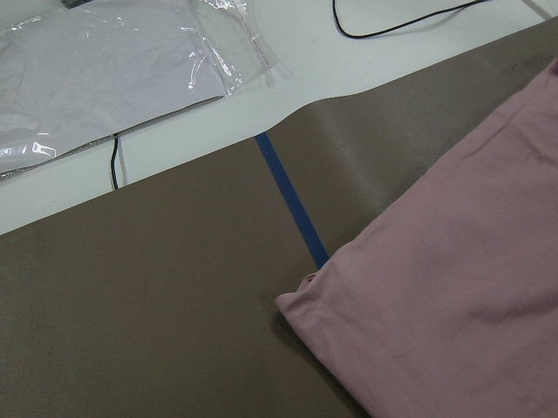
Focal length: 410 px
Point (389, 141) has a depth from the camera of 31.6 centimeters.
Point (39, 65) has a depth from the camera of 57.0 centimeters.
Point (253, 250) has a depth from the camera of 28.6 centimeters.
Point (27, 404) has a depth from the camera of 25.4 centimeters.
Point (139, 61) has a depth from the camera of 55.3 centimeters.
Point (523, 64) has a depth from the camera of 33.7 centimeters.
